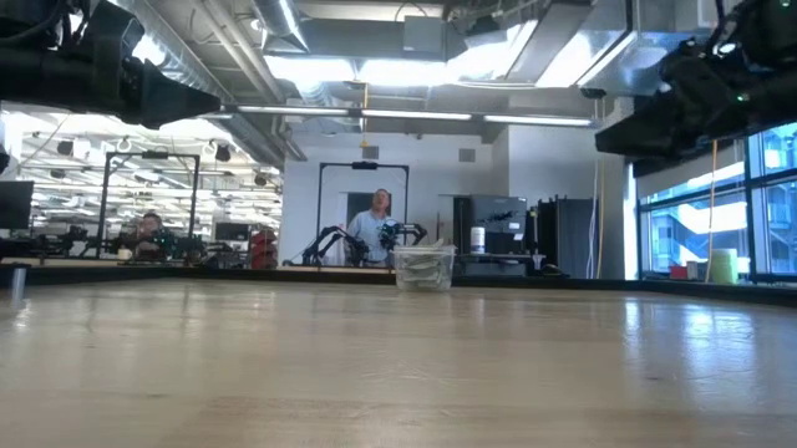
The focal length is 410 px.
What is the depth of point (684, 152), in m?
0.494
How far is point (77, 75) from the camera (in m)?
0.399
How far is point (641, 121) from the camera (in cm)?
44.7
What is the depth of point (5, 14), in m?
0.382
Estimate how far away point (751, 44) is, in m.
0.418
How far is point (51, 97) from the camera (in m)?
0.402
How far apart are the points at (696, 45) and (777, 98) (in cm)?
9.1
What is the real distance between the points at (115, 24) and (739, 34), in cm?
65.0
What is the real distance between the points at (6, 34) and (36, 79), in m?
0.063
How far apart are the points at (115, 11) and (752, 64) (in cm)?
67.1
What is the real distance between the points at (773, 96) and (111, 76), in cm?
61.9
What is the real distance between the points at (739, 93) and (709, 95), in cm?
7.6
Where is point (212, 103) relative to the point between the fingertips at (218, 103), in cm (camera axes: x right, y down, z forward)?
-0.2, 0.4, -1.2
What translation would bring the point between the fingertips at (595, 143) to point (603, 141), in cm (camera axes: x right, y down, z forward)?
-0.2, 0.1, -2.2
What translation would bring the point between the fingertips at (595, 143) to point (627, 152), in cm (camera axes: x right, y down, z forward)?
3.6, 1.1, -0.3
